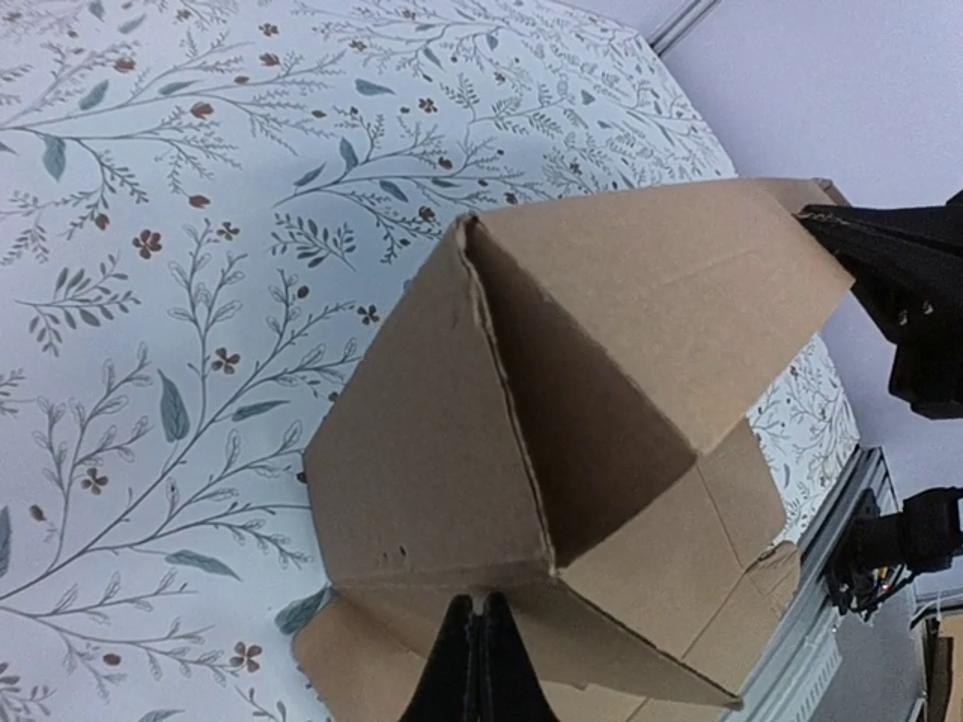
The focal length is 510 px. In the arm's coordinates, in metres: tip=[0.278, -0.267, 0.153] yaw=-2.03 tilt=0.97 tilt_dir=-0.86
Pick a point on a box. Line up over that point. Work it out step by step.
Box: pixel (536, 436)
Going straight down, the gripper lands at: (315, 584)
Offset right in the picture ≈ -0.002 m
Offset up in the picture ≈ 0.033 m
Picture right, in the arm's axes = (cos(yaw), sin(yaw)) = (cos(-2.03), sin(-2.03)) = (-0.443, -0.896)
Picture up, in the arm's axes = (-sin(yaw), cos(yaw)) = (0.896, -0.443)
Move = offset right × picture right + offset up × picture up = -0.002 × (-0.443, -0.896) + 0.033 × (0.896, -0.443) = (0.030, -0.013) m
Goal = tip + move = (0.278, -0.267) + (0.030, -0.013) = (0.308, -0.280) m
Length of the move = √(0.030² + (-0.013)²) = 0.033 m
Lined up to begin with (within 0.02 m)? 0.033 ≥ 0.02, so no
